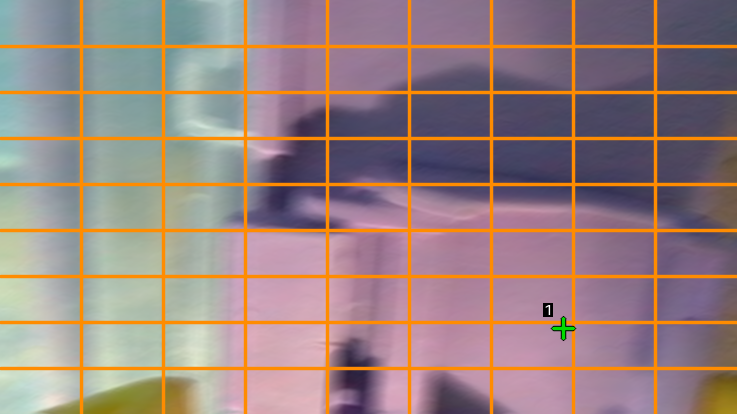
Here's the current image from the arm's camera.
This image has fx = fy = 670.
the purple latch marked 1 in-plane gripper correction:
1.6 centimeters to the right and 1.4 centimeters up
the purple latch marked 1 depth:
8.7 centimeters
